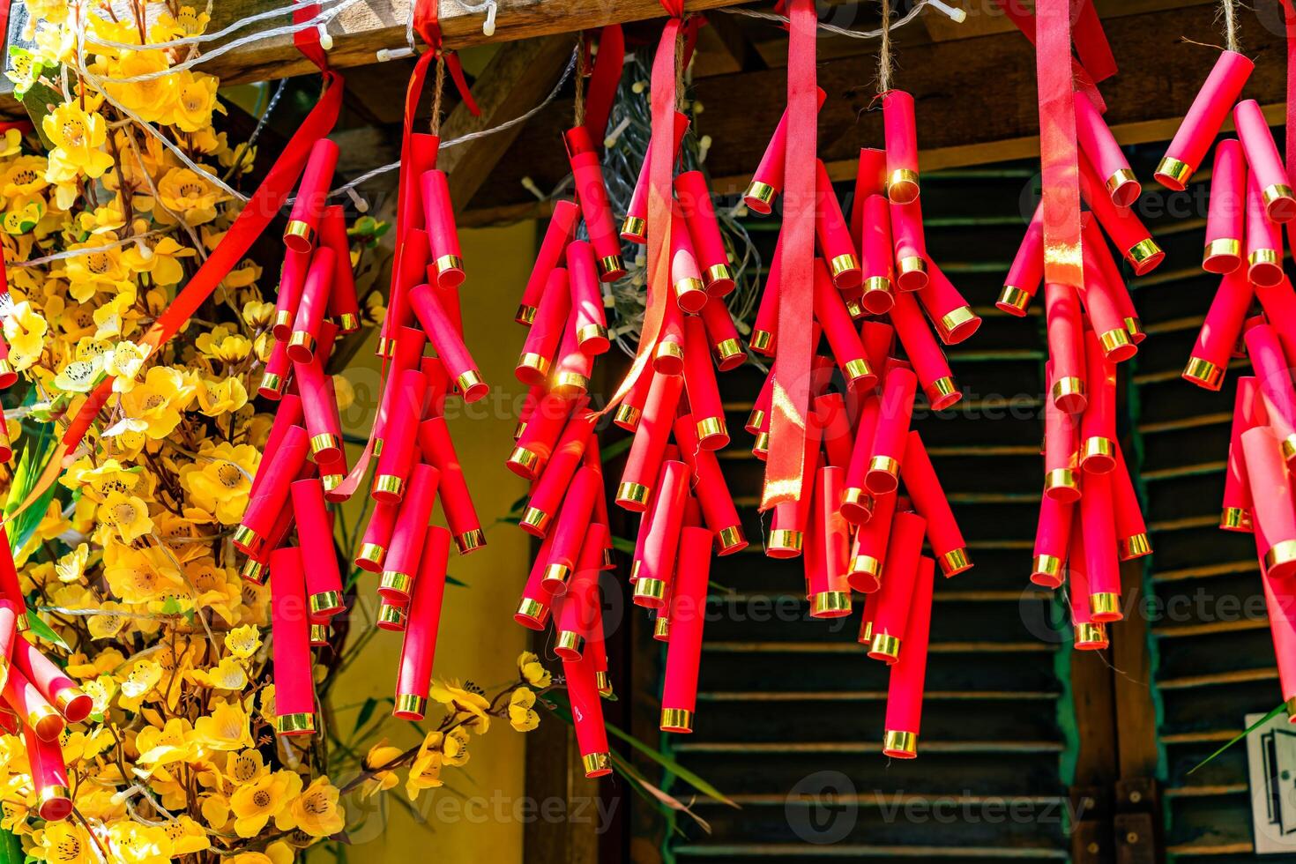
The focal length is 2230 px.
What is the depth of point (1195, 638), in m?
1.643
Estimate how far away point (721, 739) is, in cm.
168.7
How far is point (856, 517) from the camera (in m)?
1.264
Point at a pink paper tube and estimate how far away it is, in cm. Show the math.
Pixel: (687, 629)
Opposite edges: (674, 731), (697, 529)
Size in the image = sqrt((697 - 674)^2 + (731 - 529)^2) = 203 px
Actual size ≈ 11.8 cm
Depth = focal length * actual size / size in the image = 2230 * 11.8 / 203 = 129.6 cm
